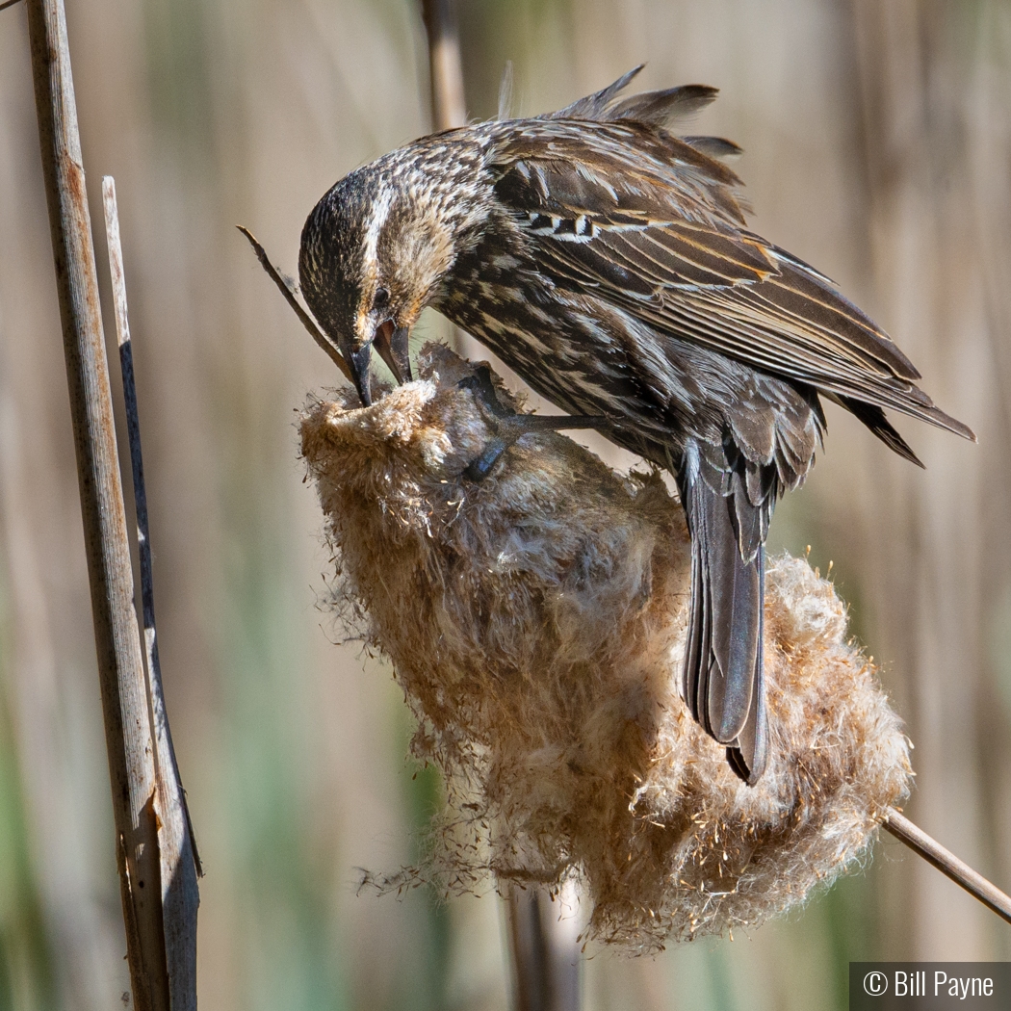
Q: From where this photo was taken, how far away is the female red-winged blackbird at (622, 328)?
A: ~10.8 in
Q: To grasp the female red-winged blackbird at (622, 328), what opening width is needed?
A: ~2.1 in
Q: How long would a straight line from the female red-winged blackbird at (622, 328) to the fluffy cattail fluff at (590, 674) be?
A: ~2.7 in
